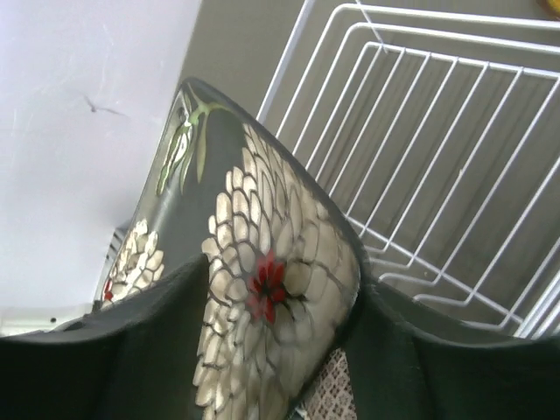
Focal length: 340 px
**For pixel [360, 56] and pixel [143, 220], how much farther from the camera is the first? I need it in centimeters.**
18.8

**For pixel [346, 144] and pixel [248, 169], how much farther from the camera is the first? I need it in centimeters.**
27.6

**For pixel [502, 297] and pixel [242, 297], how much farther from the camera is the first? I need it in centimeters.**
16.1

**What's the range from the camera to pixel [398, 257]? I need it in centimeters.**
36.6

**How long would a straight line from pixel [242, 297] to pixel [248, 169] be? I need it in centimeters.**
5.3

